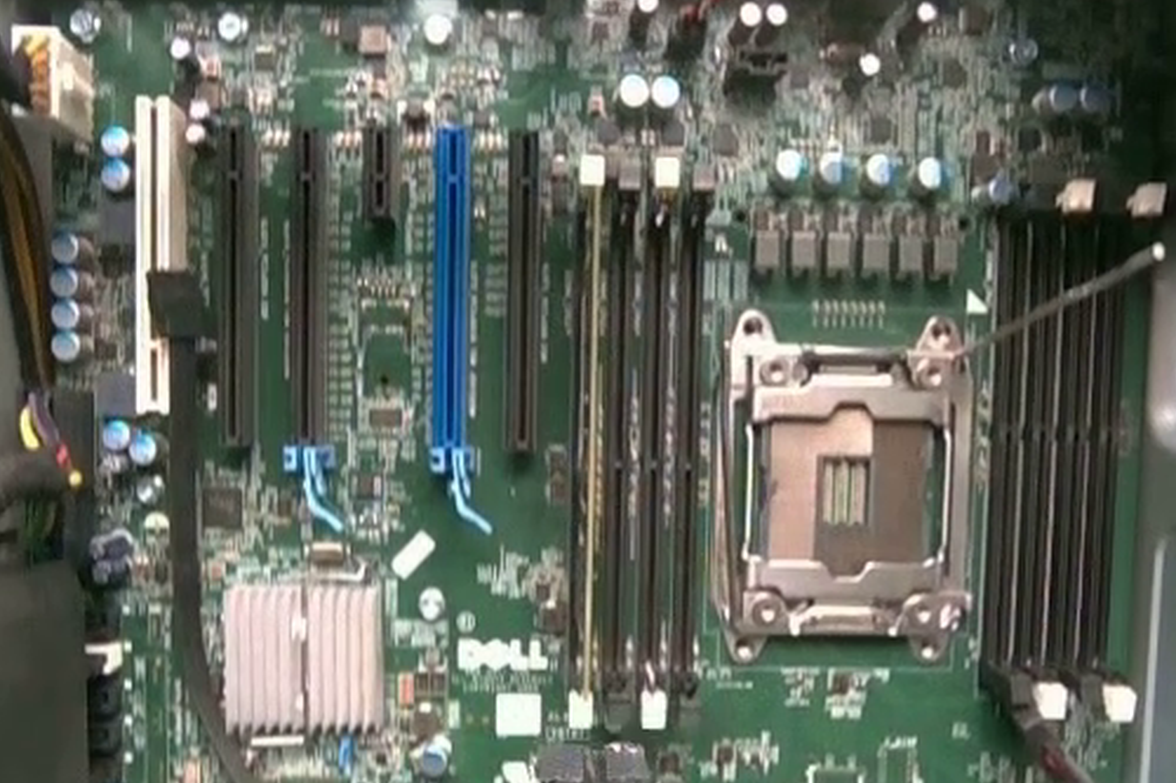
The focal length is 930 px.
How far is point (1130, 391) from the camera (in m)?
0.276
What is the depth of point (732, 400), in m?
0.270
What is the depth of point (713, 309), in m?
0.271
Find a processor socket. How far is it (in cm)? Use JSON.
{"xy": [840, 459], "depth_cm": 27.2}
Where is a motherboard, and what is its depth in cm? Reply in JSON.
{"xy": [617, 429], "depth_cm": 27.0}
